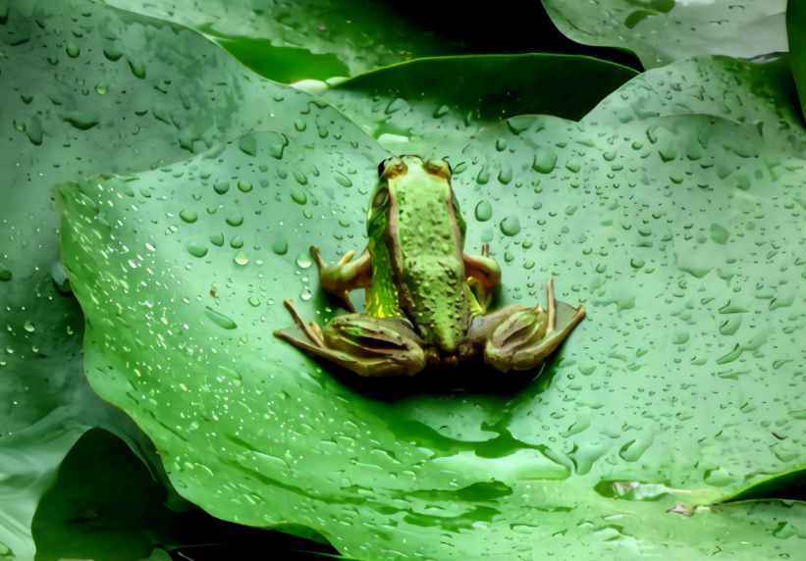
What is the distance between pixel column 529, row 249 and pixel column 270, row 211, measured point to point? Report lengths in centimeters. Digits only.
6.6
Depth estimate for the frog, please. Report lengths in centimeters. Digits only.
19.9
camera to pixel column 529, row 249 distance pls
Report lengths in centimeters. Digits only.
20.9
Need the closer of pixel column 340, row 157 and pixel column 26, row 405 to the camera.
pixel column 26, row 405
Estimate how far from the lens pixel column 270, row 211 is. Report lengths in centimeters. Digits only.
19.8
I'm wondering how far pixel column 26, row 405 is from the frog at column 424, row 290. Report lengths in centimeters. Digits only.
9.2
